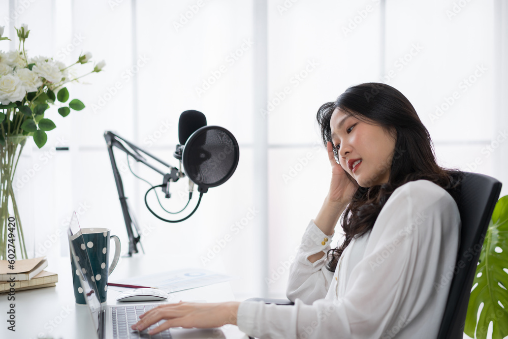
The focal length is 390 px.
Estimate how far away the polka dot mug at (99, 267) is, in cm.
97.2
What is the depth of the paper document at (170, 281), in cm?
123.1
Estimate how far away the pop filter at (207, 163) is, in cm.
104.5
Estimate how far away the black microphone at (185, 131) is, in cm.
110.4
